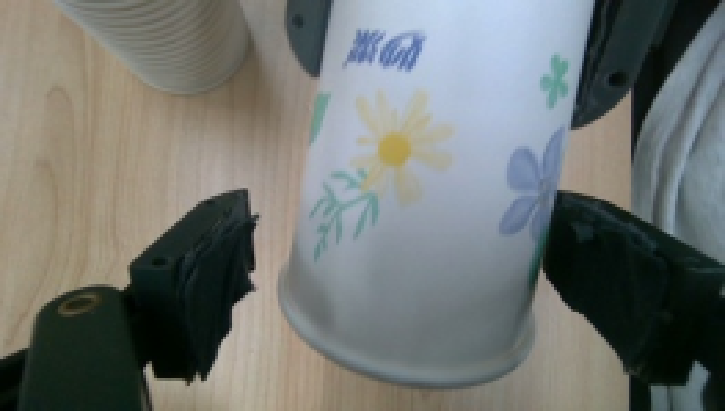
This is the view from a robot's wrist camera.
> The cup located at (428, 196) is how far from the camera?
7.0 cm.
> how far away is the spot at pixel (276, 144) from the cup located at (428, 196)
16.2 cm.
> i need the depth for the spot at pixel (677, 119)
24.5 cm.
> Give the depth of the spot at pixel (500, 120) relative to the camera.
6.7 cm.
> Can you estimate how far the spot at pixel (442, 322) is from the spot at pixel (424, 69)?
5.6 cm.
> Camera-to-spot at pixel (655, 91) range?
25.9 cm.
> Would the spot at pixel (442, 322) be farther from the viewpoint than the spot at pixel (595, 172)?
No.
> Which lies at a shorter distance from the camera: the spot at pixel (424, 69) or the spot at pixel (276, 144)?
The spot at pixel (424, 69).
